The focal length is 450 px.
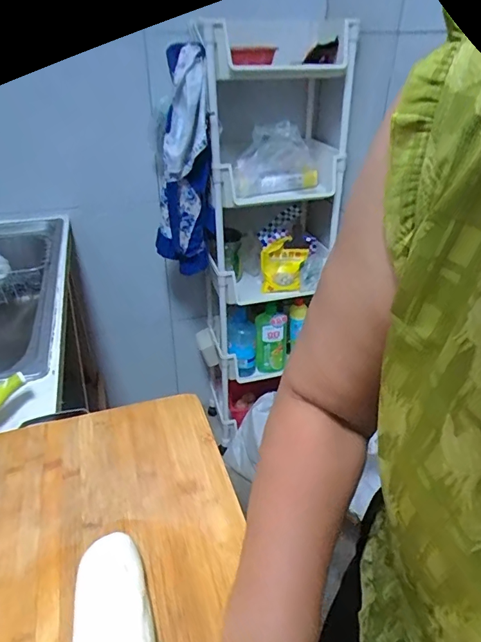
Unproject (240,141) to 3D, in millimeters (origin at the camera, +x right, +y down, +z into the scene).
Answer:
(1, -426, 1063)

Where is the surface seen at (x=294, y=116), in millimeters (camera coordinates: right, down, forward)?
(144, -540, 1183)

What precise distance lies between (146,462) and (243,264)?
2.965 ft

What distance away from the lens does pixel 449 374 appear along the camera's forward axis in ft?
0.699

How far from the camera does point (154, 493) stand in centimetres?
45.8

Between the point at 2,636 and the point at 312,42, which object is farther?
the point at 312,42

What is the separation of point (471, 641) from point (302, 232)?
3.615 ft

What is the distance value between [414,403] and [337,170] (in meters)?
0.945

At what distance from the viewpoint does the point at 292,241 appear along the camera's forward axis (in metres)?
1.236

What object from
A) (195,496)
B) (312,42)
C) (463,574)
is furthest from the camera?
(312,42)

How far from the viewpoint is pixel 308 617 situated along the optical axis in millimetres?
289

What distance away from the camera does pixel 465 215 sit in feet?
0.681

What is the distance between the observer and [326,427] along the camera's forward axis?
0.352 m

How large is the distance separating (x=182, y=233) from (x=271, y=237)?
26.5 centimetres

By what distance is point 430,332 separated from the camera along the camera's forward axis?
0.773 feet

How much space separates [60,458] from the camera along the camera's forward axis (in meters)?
0.491

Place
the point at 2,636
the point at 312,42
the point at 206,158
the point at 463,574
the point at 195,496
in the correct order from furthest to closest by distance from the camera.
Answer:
1. the point at 312,42
2. the point at 206,158
3. the point at 195,496
4. the point at 2,636
5. the point at 463,574

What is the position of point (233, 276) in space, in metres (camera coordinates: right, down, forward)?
(-0.020, -0.118, 1.195)

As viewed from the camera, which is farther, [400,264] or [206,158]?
[206,158]

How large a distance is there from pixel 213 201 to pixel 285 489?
0.842 meters

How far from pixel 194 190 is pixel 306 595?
88.7 centimetres

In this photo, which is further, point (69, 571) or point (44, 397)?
point (44, 397)
